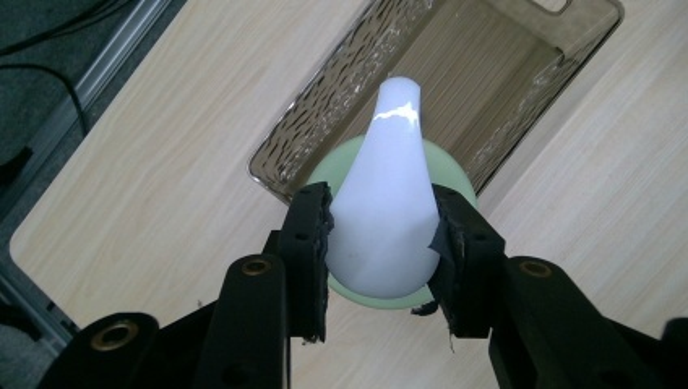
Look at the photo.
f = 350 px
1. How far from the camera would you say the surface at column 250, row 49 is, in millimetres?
Depth: 356 mm.
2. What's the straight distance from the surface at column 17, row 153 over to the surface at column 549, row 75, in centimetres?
I get 140.7 cm.
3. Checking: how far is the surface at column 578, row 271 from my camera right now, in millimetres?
That's 315 mm.
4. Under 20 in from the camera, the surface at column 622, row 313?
yep
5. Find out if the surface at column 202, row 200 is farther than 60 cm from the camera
nope
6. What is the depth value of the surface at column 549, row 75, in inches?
Depth: 12.5 in.
